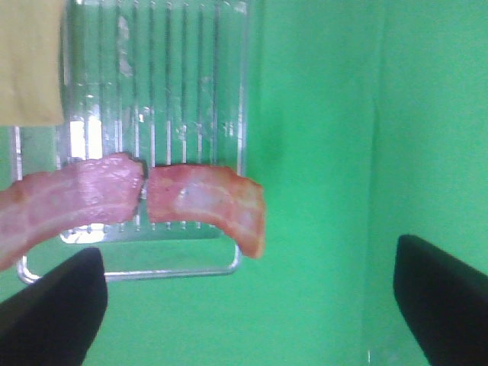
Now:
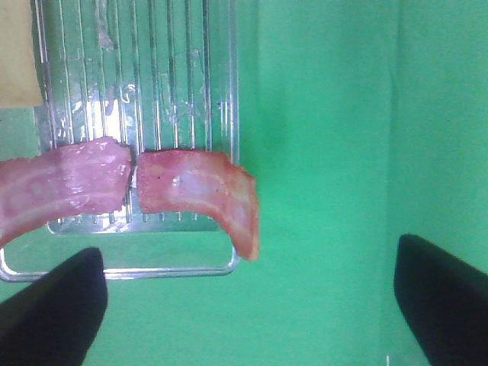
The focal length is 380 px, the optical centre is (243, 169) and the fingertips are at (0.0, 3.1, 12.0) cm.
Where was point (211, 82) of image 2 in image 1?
[218, 105]
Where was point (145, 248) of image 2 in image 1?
[153, 254]
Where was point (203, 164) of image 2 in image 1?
[209, 177]
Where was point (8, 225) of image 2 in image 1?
[31, 233]
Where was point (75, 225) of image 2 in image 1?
[86, 234]
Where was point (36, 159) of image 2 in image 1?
[55, 173]
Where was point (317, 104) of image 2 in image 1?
[310, 125]
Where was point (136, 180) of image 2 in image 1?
[146, 192]
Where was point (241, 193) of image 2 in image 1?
[249, 200]
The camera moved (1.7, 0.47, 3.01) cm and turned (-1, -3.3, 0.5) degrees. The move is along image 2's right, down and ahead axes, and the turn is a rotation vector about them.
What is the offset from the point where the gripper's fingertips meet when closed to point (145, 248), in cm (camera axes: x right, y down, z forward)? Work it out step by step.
In image 1: (153, 254)
Lens distortion: small
With the camera's turn undone = (153, 254) rotated by (1, 3.3, -0.5) degrees = (177, 247)
Shift in x = 177 − 145 = 32 px
Pixels from centre = 177 − 243 = -66 px
Depth = (focal length × move right − pixels from centre × move ahead) / shift = (380 × 1.7 − (-66) × 3.01) / 32 = (646 − (-198.66)) / 32 = 844.66 / 32 = 26.4 cm
Right of the camera = (x − centre x) × depth / focal length = (145 − 243) × 26.4 / 380 = -6.8 cm
Down from the camera = (y − centre y) × depth / focal length = (248 − 169) × 26.4 / 380 = 5.5 cm
From the fingertips = (right, down, depth) − fingertips = (-6.8, 5.5, 26.4) − (0.0, 3.1, 12.0) = (-6.8, 2.4, 14.4) cm
Between the fingers? no
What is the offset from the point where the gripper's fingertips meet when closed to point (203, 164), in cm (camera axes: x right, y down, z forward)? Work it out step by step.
In image 1: (209, 177)
Lens distortion: small
With the camera's turn undone = (209, 177) rotated by (1, 3.3, -0.5) degrees = (231, 171)
Shift in x = 231 − 203 = 28 px
Pixels from centre = 231 − 243 = -12 px
Depth = (focal length × move right − pixels from centre × move ahead) / shift = (380 × 1.7 − (-12) × 3.01) / 28 = (646 − (-36.12)) / 28 = 682.12 / 28 = 24.4 cm
Right of the camera = (x − centre x) × depth / focal length = (203 − 243) × 24.4 / 380 = -2.6 cm
Down from the camera = (y − centre y) × depth / focal length = (164 − 169) × 24.4 / 380 = -0.3 cm
From the fingertips = (right, down, depth) − fingertips = (-2.6, -0.3, 24.4) − (0.0, 3.1, 12.0) = (-2.6, -3.4, 12.4) cm
Between the fingers? no
